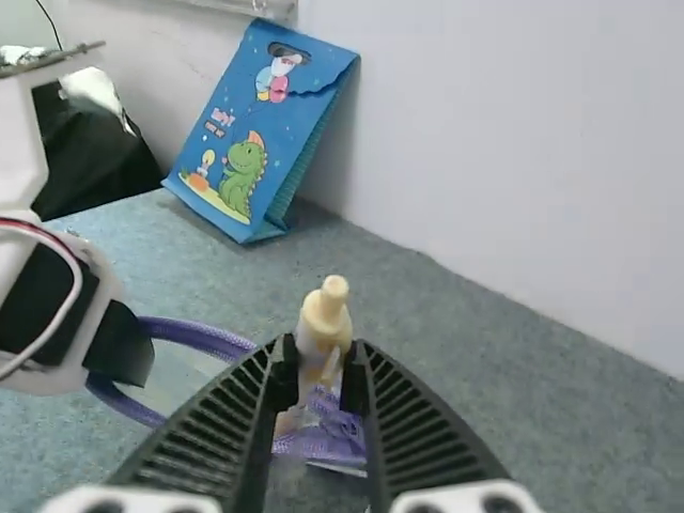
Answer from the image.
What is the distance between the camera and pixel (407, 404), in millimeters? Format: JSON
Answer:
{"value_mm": 99}
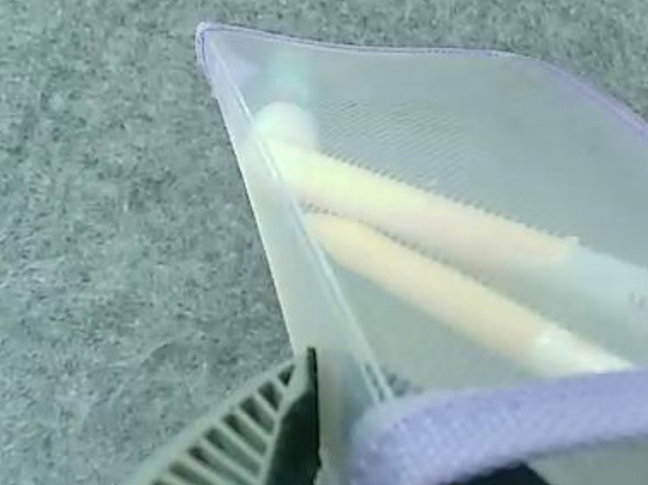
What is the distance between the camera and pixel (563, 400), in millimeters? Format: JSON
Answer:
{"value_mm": 96}
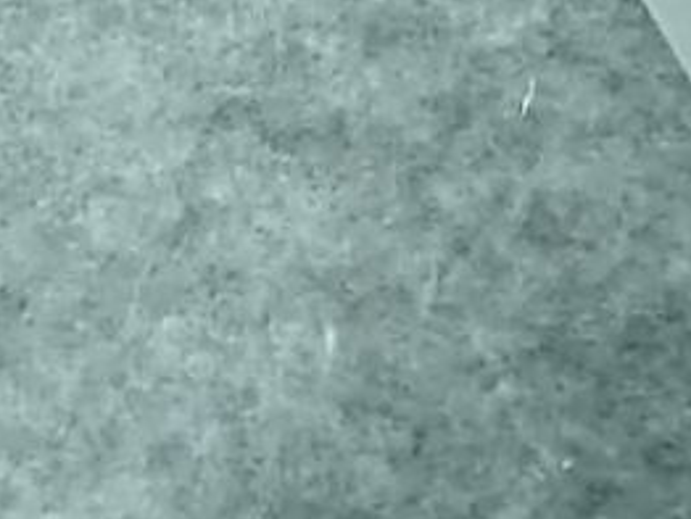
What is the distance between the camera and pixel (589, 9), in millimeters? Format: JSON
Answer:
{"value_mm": 184}
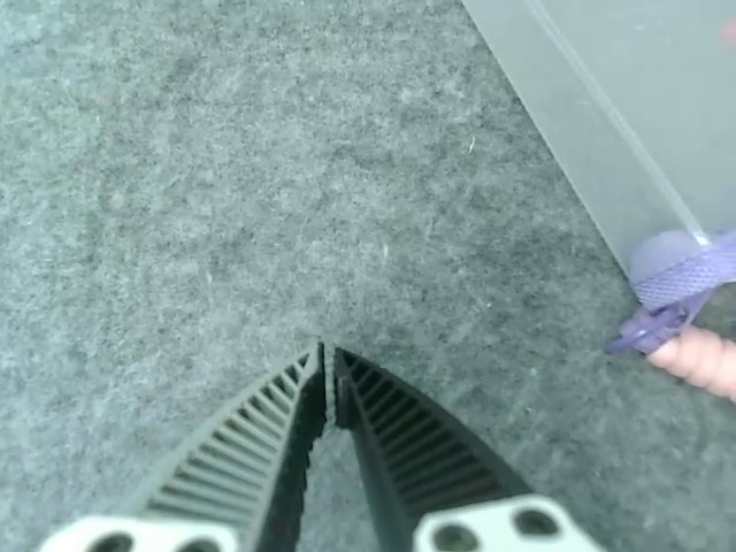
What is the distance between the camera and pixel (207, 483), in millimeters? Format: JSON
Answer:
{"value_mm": 85}
